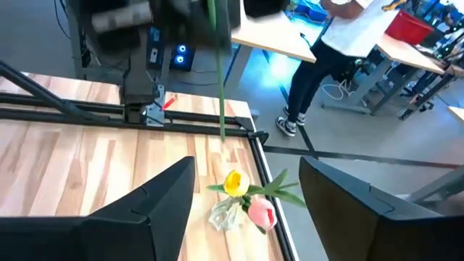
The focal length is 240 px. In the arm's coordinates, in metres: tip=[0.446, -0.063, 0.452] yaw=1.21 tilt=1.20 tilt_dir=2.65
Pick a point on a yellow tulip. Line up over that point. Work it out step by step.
Yellow tulip: at (237, 180)
Going straight down, the gripper lands: below the picture
Gap right in the picture ≈ 0.048 m
Gap up in the picture ≈ 0.108 m
Picture right, in the arm's axes = (cos(yaw), sin(yaw)) = (cos(1.21), sin(1.21)) = (0.353, 0.936)
Picture up, in the arm's axes = (-sin(yaw), cos(yaw)) = (-0.936, 0.353)
Move = gap right * picture right + gap up * picture up = 0.048 * (0.353, 0.936) + 0.108 * (-0.936, 0.353) = (-0.084, 0.083) m
Goal = tip + move = (0.446, -0.063) + (-0.084, 0.083) = (0.362, 0.020) m
Length of the move = sqrt((-0.084)^2 + 0.083^2) = 0.118 m
Lined up already (within 0.02 m)? 0.118 >= 0.02, so no
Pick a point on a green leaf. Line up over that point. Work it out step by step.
Green leaf: at (271, 187)
Going straight down, the gripper lands: below the picture
Gap right in the picture ≈ 0.138 m
Gap up in the picture ≈ 0.162 m
Picture right, in the arm's axes = (cos(yaw), sin(yaw)) = (cos(1.21), sin(1.21)) = (0.353, 0.936)
Picture up, in the arm's axes = (-sin(yaw), cos(yaw)) = (-0.936, 0.353)
Move = gap right * picture right + gap up * picture up = 0.138 * (0.353, 0.936) + 0.162 * (-0.936, 0.353) = (-0.103, 0.186) m
Goal = tip + move = (0.446, -0.063) + (-0.103, 0.186) = (0.343, 0.123) m
Length of the move = sqrt((-0.103)^2 + 0.186^2) = 0.213 m
Lined up already (within 0.02 m)? 0.213 >= 0.02, so no
